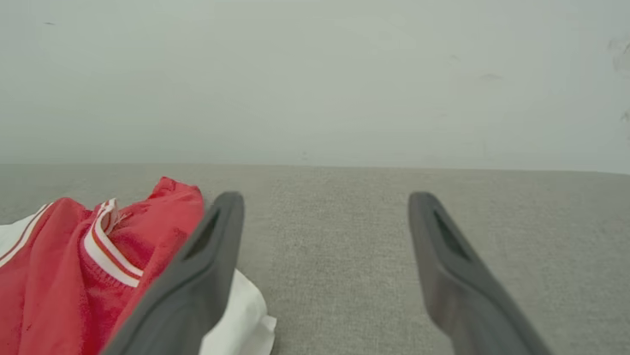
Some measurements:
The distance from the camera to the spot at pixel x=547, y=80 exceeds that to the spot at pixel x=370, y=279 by 27.1 centimeters.
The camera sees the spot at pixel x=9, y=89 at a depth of 68.7 centimeters.
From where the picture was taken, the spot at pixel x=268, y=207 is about 39.3 centimeters away.
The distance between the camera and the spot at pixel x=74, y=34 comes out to 63.1 centimeters.
